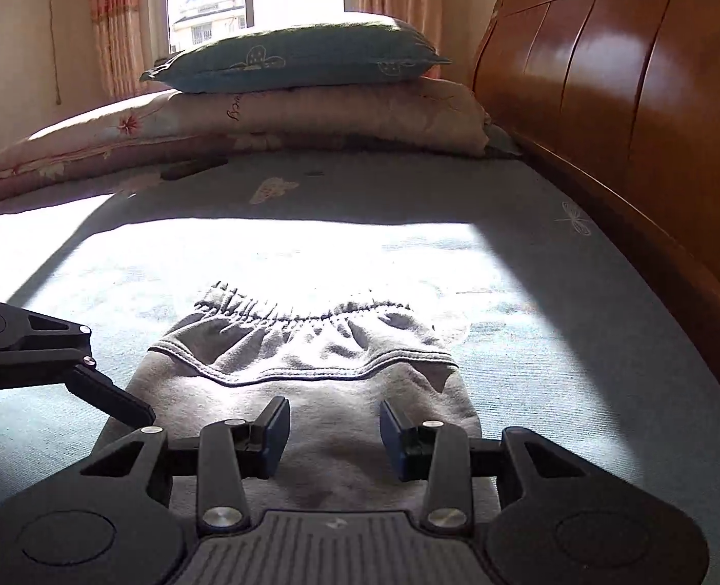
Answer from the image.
the grey garment @ 308,377 distance from viewpoint (m): 0.212
the point at 409,258 distance from viewpoint (m): 0.403
the bed @ 555,284 distance from viewpoint (m): 0.356
the wooden headboard @ 632,120 distance from viewpoint (m): 0.403
the point at 201,46 distance from viewpoint (m): 0.733
the point at 659,334 distance from viewpoint (m): 0.290
the point at 579,435 distance from viewpoint (m): 0.208
